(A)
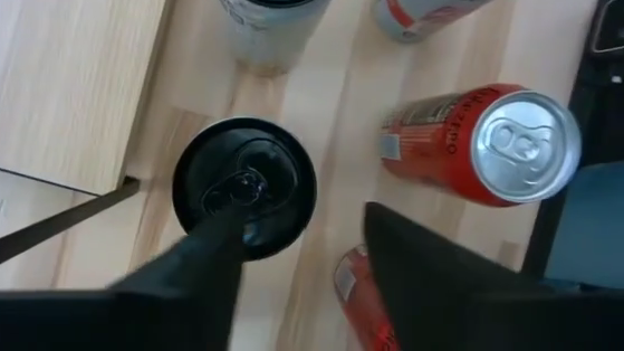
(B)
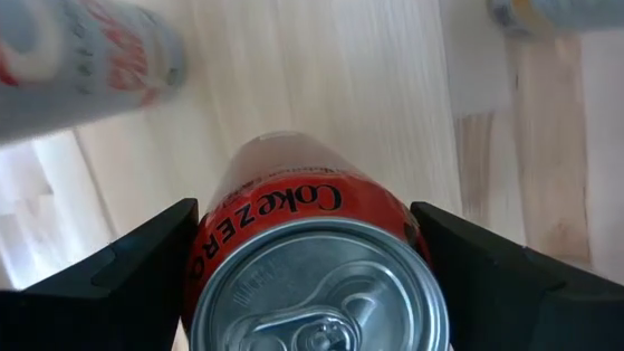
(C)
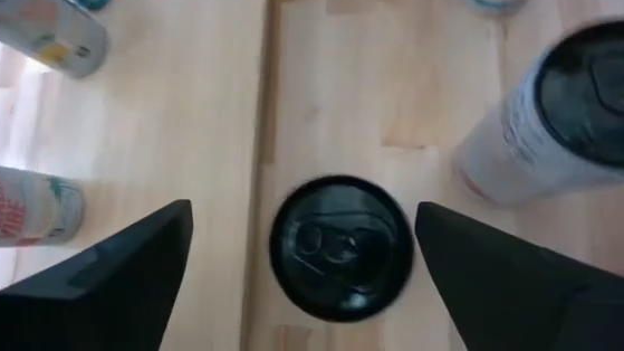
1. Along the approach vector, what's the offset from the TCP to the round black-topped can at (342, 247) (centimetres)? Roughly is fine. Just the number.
2
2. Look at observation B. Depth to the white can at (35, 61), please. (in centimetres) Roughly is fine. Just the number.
10
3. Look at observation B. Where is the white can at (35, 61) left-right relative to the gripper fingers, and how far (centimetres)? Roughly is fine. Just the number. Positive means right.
-7
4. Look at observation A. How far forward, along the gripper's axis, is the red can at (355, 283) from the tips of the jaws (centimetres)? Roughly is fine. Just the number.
10
